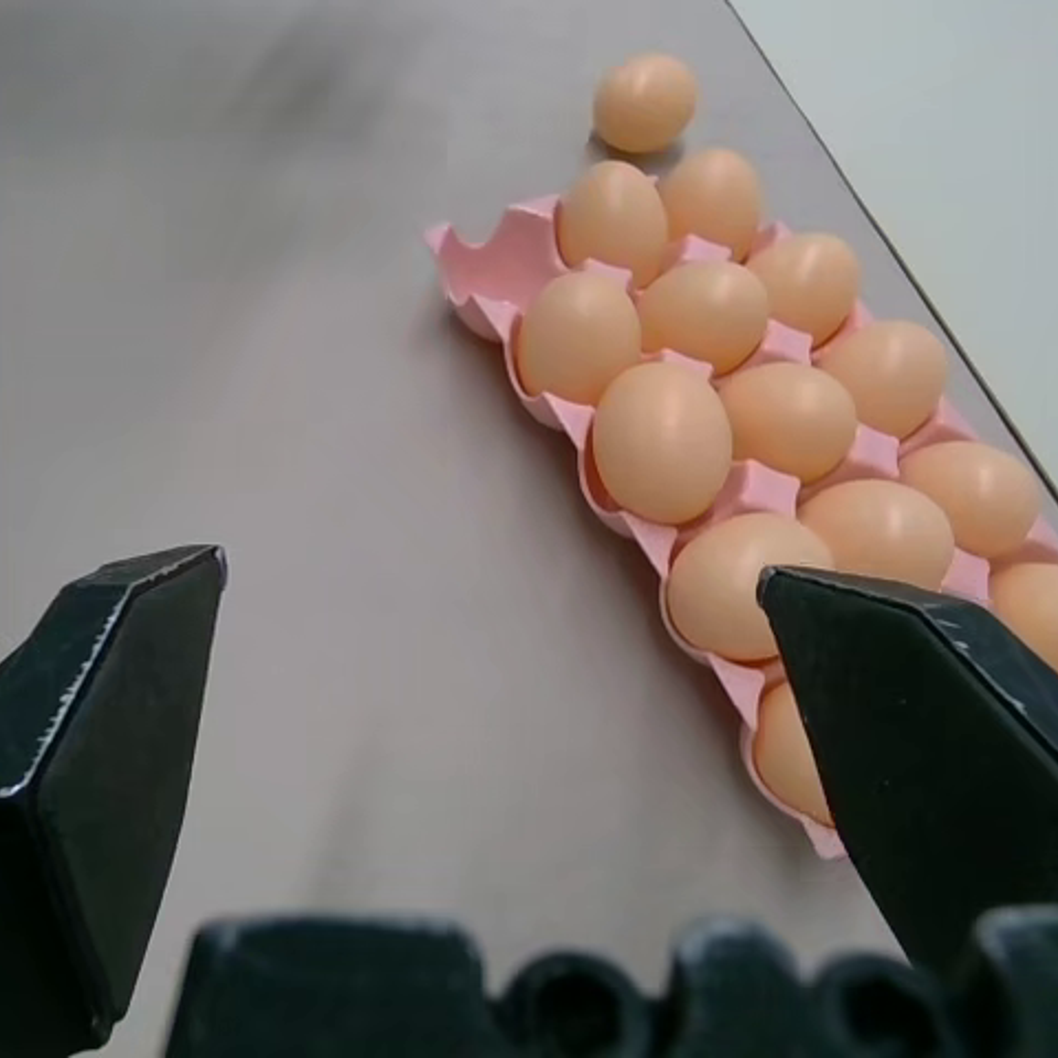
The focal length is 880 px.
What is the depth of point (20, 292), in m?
0.29
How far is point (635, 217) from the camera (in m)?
0.30
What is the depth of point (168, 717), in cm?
8.2
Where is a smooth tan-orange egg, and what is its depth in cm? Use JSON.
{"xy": [984, 486], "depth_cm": 26.0}
